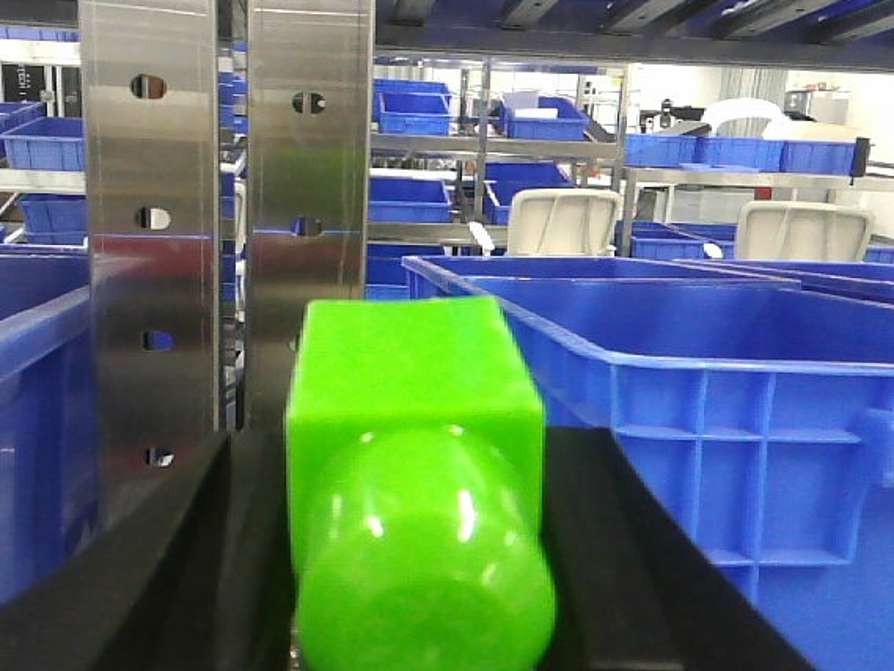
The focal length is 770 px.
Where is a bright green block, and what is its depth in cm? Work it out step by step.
Location: (410, 436)
Edges: (288, 490), (541, 481)
Apparent size = sqrt((541 - 288)**2 + (490 - 481)**2) = 253 px
Real size ~ 3.0 cm
Depth = focal length * real size / apparent size = 770 * 3.0 / 253 = 9.1 cm
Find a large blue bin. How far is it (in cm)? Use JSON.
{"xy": [698, 390], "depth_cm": 27.6}
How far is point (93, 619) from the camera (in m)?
0.070
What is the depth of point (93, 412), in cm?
29.5
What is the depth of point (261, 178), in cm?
27.5
